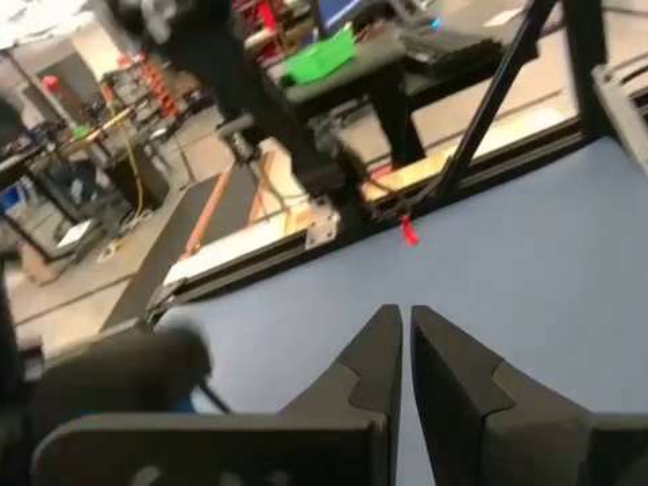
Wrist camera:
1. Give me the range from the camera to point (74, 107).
430 centimeters.
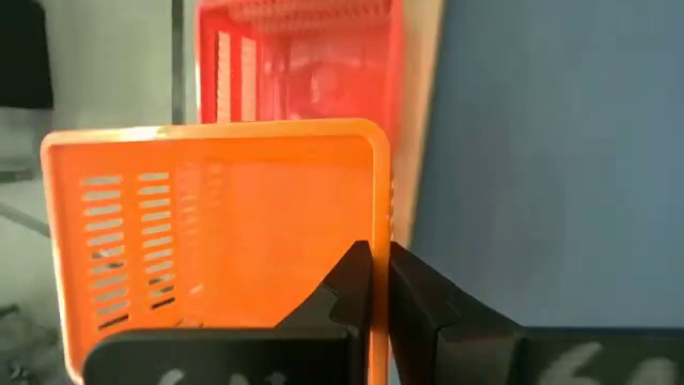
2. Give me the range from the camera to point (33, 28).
181 centimeters.
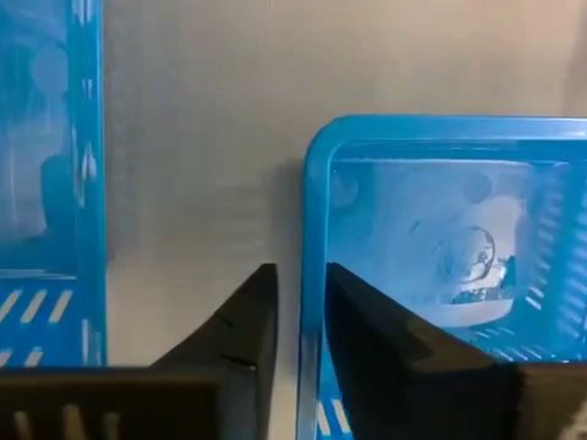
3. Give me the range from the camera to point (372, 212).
14 centimeters.
